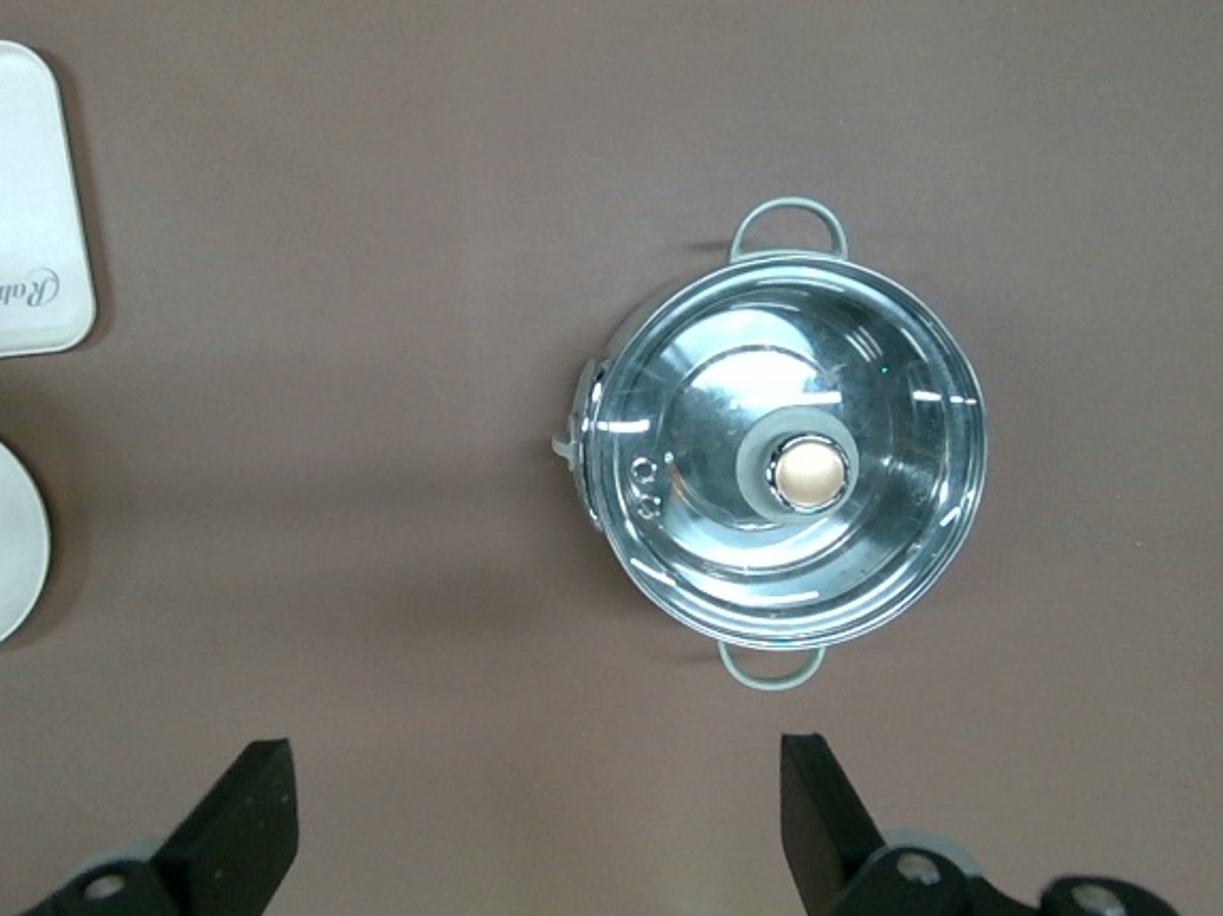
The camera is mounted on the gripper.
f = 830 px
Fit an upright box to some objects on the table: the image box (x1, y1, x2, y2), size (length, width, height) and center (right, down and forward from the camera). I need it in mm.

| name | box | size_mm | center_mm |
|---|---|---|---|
| silver pot with glass lid | [554, 198, 986, 690] | [294, 245, 182] | [120, 13, 541] |

